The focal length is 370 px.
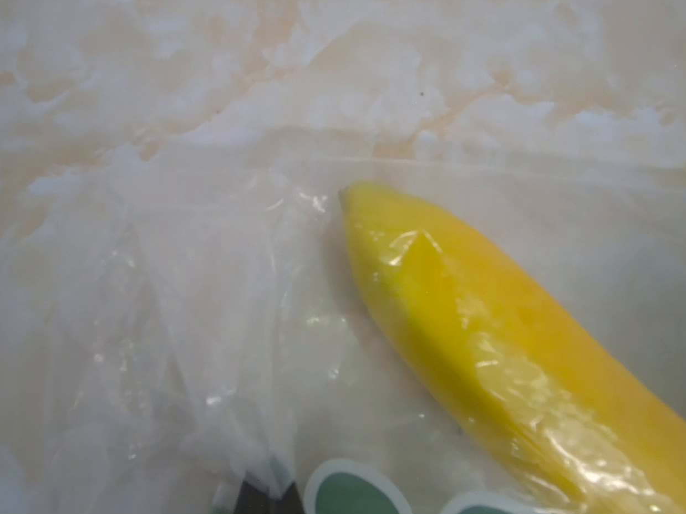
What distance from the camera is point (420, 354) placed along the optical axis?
0.103 metres

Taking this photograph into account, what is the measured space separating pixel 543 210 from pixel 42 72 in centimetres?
16.5

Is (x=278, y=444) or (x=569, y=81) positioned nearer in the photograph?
(x=278, y=444)

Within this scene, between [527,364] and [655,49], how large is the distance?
13.6cm

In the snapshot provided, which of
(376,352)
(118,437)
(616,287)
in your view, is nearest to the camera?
(118,437)

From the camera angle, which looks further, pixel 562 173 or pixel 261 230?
pixel 562 173

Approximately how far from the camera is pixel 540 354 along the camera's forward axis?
0.102 m

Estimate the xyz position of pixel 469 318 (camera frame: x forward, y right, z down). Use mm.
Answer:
(100, 30, 15)

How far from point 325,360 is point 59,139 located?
3.96 inches

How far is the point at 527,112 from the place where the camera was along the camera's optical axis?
0.479 feet

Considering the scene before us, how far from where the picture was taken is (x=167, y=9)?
0.115 m

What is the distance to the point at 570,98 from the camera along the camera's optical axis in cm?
15.2

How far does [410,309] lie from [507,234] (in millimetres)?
53

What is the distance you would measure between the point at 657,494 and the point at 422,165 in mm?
97

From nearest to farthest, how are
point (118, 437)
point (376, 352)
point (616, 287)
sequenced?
1. point (118, 437)
2. point (376, 352)
3. point (616, 287)

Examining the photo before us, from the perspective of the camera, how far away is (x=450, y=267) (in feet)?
0.335

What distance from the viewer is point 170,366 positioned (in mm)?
97

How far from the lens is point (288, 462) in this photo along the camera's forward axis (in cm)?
10.2

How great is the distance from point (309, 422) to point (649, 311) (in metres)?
0.117

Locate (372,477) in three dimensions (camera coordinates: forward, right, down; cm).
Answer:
(10.9, 0.8, 5.9)

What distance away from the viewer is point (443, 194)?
0.430ft

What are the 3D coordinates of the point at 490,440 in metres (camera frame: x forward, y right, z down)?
(0.105, 0.037, 0.045)

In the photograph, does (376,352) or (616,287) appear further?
(616,287)
